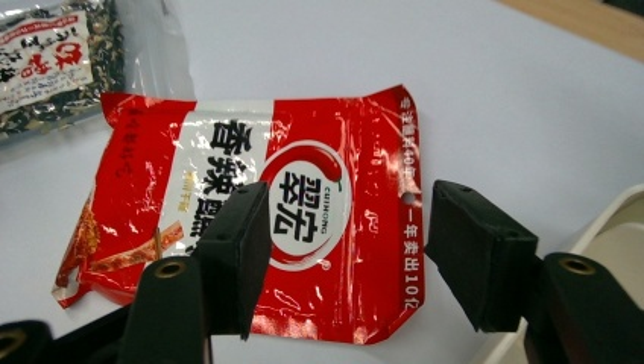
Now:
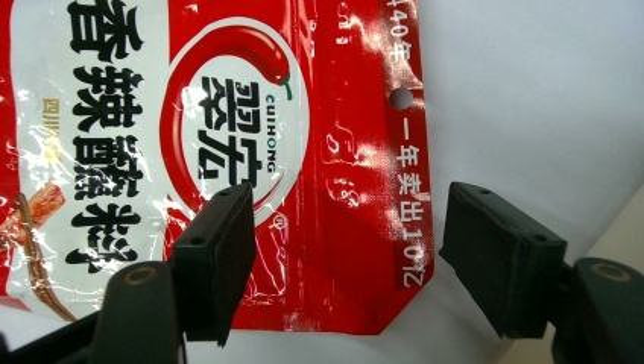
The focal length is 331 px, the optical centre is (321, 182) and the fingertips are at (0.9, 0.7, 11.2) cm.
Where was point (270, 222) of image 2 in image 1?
[319, 265]
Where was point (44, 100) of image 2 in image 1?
[186, 173]
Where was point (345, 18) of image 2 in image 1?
[378, 150]
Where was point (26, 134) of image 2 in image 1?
[170, 192]
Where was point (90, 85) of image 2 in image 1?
[215, 167]
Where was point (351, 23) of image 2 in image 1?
[381, 153]
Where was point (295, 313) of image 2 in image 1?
[327, 326]
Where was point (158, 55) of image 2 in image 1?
[259, 155]
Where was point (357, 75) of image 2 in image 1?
[383, 182]
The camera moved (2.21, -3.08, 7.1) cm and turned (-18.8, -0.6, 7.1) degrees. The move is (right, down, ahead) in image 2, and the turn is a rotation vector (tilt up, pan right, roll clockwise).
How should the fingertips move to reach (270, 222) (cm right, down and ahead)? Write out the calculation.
Same point in image 1: (319, 265)
Lens distortion: small
Corrected for the turn = (319, 265) rotated by (18.8, 0.6, -7.1) degrees = (326, 154)
Shift in y = 154 - 222 = -68 px
Pixels from centre = 154 - 182 = -28 px
Depth = (focal length · move down - pixels from centre · move ahead) / shift = (331 · (-3.08) - (-28) · 7.1) / (-68) = (-1019.48 - (-198.8)) / (-68) = -820.68 / (-68) = 12.1 cm
Right of the camera = (x - centre x) · depth / focal length = (270 - 321) · 12.1 / 331 = -1.9 cm
Down from the camera = (y - centre y) · depth / focal length = (222 - 182) · 12.1 / 331 = 1.5 cm
From the fingertips = (right, down, depth) - fingertips = (-1.9, 1.5, 12.1) - (0.9, 0.7, 11.2) = (-2.8, 0.8, 0.9) cm
Between the fingers? maybe
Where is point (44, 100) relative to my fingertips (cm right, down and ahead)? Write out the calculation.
Same point in image 1: (186, 173)
Lens distortion: small
Corrected for the turn = (186, 173) rotated by (18.8, 0.6, -7.1) degrees = (175, 78)
Shift in x = 175 - 44 = 131 px
Pixels from centre = 175 - 321 = -146 px
Depth = (focal length · move right - pixels from centre · move ahead) / shift = (331 · 2.21 - (-146) · 7.1) / 131 = (731.51 - (-1036.6)) / 131 = 1768.11 / 131 = 13.5 cm
Right of the camera = (x - centre x) · depth / focal length = (44 - 321) · 13.5 / 331 = -11.3 cm
Down from the camera = (y - centre y) · depth / focal length = (100 - 182) · 13.5 / 331 = -3.3 cm
From the fingertips = (right, down, depth) - fingertips = (-11.3, -3.3, 13.5) - (0.9, 0.7, 11.2) = (-12.2, -4.0, 2.3) cm
Between the fingers? no
